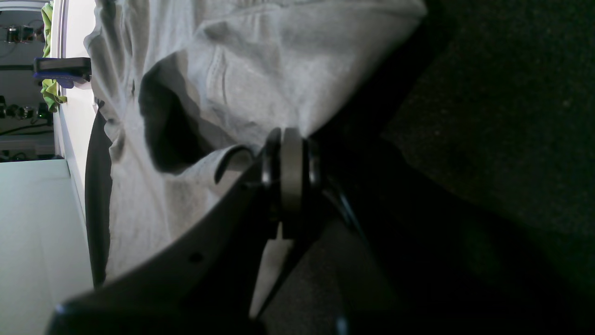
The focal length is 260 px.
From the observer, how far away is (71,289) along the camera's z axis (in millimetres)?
655

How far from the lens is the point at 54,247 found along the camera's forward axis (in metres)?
0.714

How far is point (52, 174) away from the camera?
34.43 inches

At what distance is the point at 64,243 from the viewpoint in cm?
72.8

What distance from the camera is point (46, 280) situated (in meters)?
0.654

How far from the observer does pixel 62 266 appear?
685 mm

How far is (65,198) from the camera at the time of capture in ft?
2.709
